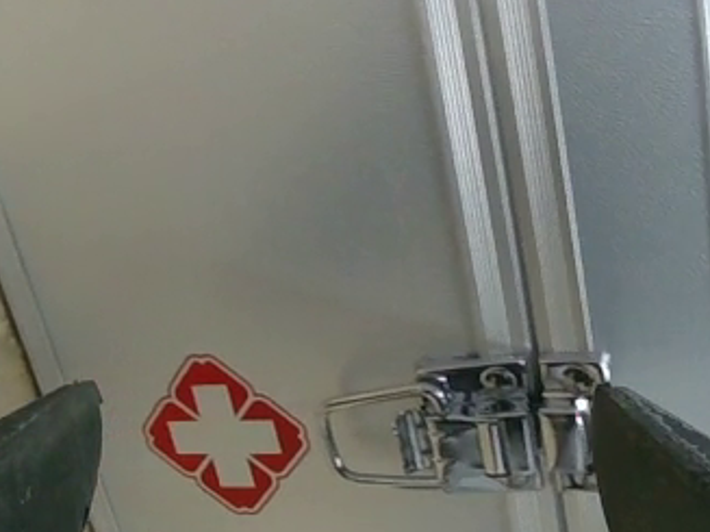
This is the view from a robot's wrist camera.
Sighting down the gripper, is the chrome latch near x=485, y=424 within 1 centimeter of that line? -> nope
